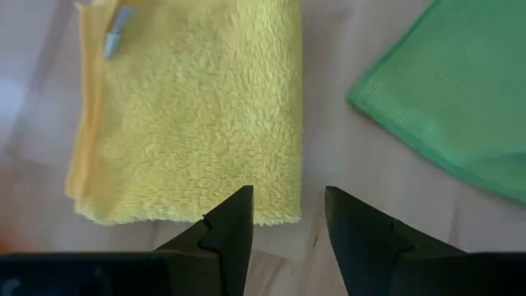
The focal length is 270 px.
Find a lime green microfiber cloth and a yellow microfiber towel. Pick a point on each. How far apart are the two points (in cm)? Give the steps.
Lime green microfiber cloth: pixel (440, 91), depth ~ 17.3 cm
Yellow microfiber towel: pixel (191, 127), depth ~ 16.9 cm
Gap across the image ~ 16.4 cm
Depth gap = 17.3 - 16.9 = 0.4 cm
Straight-line distance = sqrt(gap across the image**2 + depth gap**2) = sqrt(16.4**2 + 0.4**2) = 16.4 cm
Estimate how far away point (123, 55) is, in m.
0.18
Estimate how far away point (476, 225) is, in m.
0.17
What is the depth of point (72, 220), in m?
0.18
